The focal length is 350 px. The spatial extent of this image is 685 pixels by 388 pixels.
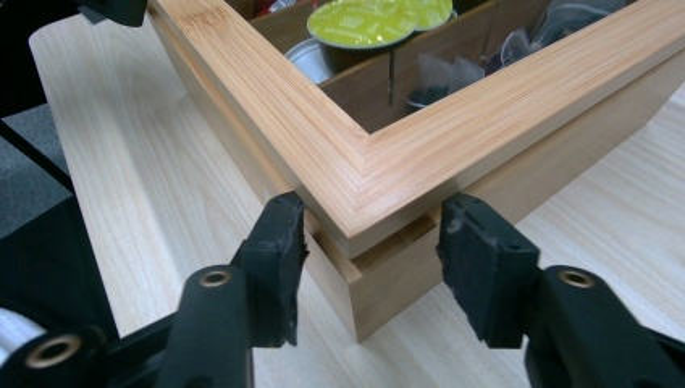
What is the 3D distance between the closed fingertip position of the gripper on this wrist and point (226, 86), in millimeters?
63

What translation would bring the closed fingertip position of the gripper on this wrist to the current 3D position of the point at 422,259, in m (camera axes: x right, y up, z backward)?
(0.018, -0.013, -0.002)

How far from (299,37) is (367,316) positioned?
15.9cm

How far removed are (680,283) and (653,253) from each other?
0.02 m

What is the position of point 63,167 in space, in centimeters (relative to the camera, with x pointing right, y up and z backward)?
(-89.8, 9.0, -112.6)

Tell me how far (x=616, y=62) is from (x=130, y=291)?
0.23 meters

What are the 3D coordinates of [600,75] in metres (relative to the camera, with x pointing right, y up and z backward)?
(0.077, 0.036, -0.104)

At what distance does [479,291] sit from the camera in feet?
0.25

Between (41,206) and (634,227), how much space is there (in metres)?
1.39

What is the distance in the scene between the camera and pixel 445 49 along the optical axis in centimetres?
17.8

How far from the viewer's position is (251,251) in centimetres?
7.0

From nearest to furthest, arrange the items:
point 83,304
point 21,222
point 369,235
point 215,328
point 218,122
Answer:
point 215,328 → point 369,235 → point 218,122 → point 83,304 → point 21,222

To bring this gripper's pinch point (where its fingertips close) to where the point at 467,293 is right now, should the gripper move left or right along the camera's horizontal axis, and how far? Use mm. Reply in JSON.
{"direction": "right", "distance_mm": 21}

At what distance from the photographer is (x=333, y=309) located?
0.17 meters

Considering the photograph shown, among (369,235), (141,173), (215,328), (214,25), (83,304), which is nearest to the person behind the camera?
(215,328)

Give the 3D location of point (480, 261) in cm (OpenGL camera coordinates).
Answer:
(3.0, -1.4, -7.5)

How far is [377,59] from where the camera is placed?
0.16m

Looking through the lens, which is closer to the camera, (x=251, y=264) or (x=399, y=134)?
(x=251, y=264)

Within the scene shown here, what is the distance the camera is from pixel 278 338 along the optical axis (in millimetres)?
75

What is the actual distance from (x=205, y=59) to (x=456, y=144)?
0.311 ft

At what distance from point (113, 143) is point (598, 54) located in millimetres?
283

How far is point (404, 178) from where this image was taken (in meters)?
0.09

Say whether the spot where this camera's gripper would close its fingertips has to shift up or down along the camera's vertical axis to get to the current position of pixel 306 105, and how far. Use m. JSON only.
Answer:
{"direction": "up", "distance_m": 0.034}

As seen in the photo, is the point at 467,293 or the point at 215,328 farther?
the point at 467,293

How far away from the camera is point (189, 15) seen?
0.16 metres

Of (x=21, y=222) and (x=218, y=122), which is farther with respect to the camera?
(x=21, y=222)

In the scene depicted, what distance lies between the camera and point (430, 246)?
106mm
